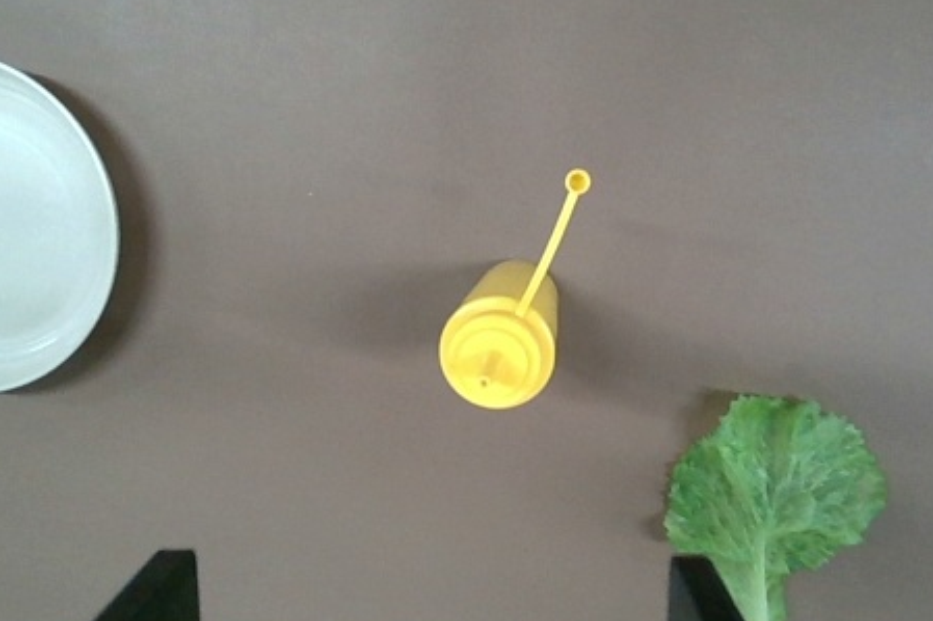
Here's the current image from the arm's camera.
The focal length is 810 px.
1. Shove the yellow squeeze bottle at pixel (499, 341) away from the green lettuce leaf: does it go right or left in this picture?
Left
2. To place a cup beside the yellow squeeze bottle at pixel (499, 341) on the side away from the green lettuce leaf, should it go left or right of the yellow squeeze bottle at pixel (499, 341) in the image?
Left
